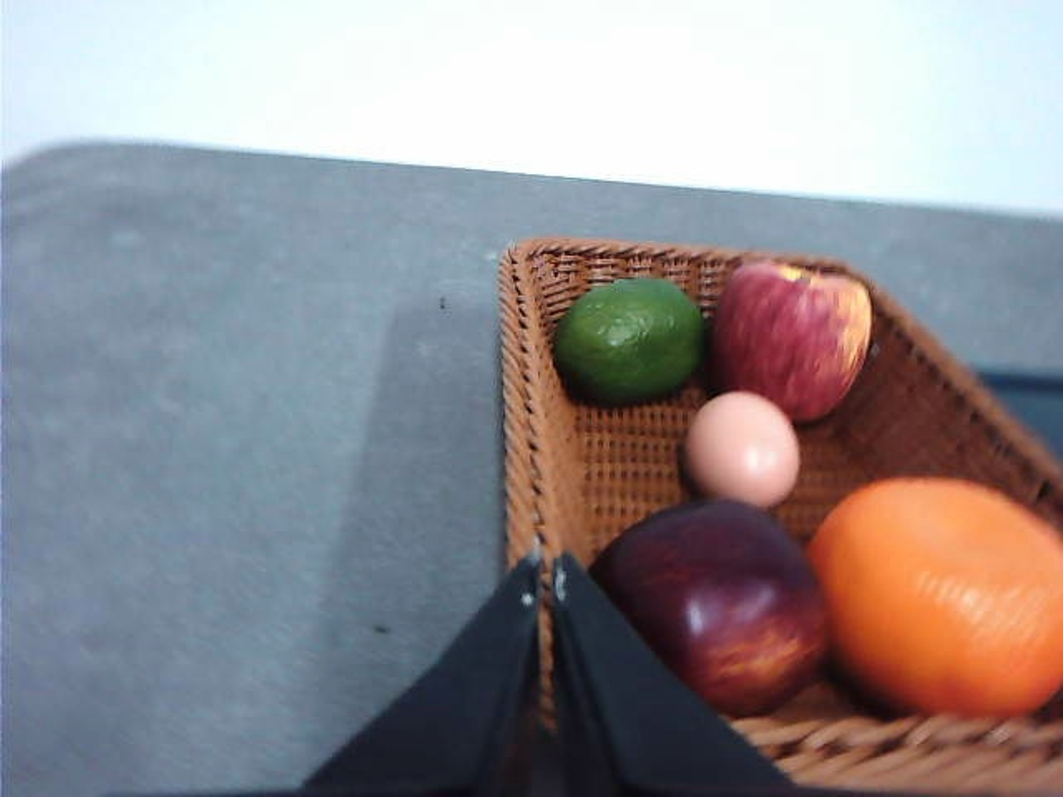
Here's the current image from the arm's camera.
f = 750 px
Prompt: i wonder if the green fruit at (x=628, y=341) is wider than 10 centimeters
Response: nope

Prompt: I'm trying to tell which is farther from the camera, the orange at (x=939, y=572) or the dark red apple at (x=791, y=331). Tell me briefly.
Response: The dark red apple, I'd say.

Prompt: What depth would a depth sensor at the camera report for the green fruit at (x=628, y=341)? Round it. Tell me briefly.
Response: The depth is 34 centimeters.

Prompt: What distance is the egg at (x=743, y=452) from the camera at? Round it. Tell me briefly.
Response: Close to 29 centimeters.

